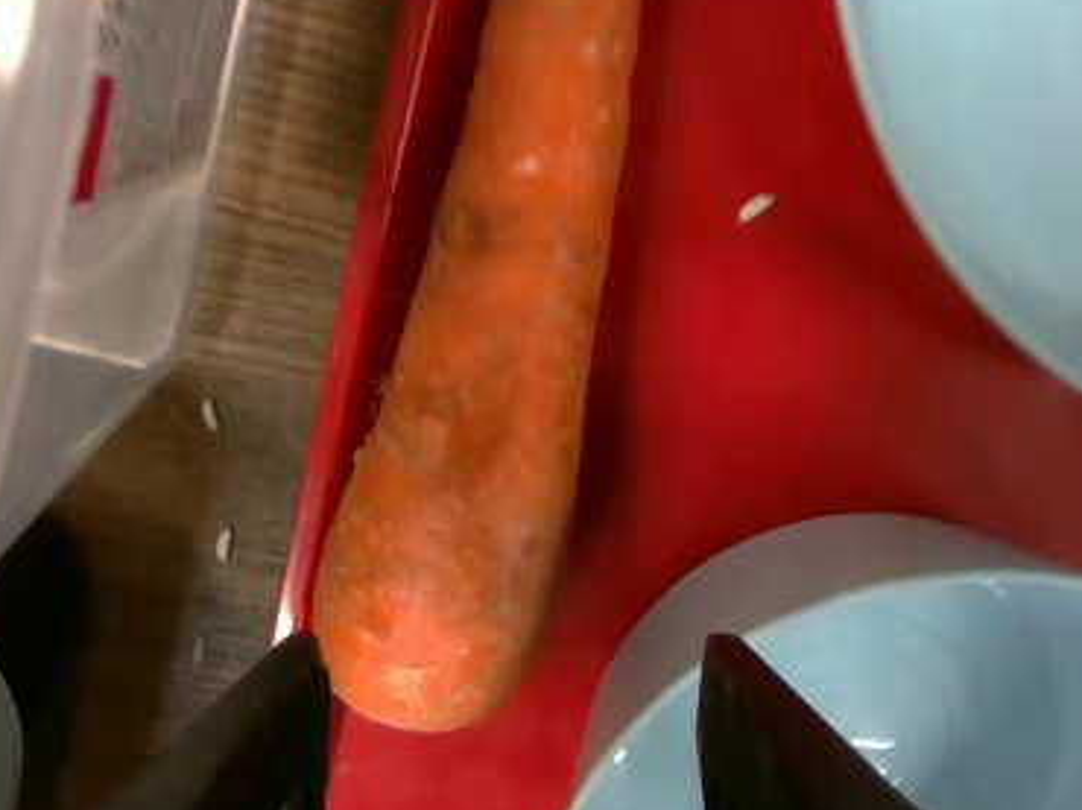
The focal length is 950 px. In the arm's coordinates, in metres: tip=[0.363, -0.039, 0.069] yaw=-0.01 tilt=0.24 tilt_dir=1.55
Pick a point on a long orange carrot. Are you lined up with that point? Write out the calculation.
Long orange carrot: at (445, 545)
Spot straight below the gripper: (515, 522)
Offset right in the image ≈ -0.010 m
Offset up in the image ≈ -0.002 m
Image right, in the arm's axes = (cos(yaw), sin(yaw)) = (cos(-0.01), sin(-0.01)) = (1.000, -0.010)
Image up, in the arm's axes = (-sin(yaw), cos(yaw)) = (0.010, 1.000)
Move = offset right * image right + offset up * image up = -0.010 * (1.000, -0.010) + (-0.002) * (0.010, 1.000) = (-0.010, -0.002) m
Target = tip + move = (0.363, -0.039) + (-0.010, -0.002) = (0.353, -0.041) m
Length of the move = sqrt((-0.010)^2 + (-0.002)^2) = 0.010 m
Lined up (within 0.02 m)? 0.010 < 0.02, so yes
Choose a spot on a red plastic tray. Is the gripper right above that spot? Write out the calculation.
Red plastic tray: at (808, 387)
Spot straight below the gripper: (515, 522)
Offset right in the image ≈ 0.051 m
Offset up in the image ≈ 0.012 m
Image right, in the arm's axes = (cos(yaw), sin(yaw)) = (cos(-0.01), sin(-0.01)) = (1.000, -0.010)
Image up, in the arm's axes = (-sin(yaw), cos(yaw)) = (0.010, 1.000)
Move = offset right * image right + offset up * image up = 0.051 * (1.000, -0.010) + 0.012 * (0.010, 1.000) = (0.051, 0.011) m
Target = tip + move = (0.363, -0.039) + (0.051, 0.011) = (0.414, -0.028) m
Length of the move = sqrt(0.051^2 + 0.011^2) = 0.052 m
Lined up (within 0.02 m)? 0.052 >= 0.02, so no
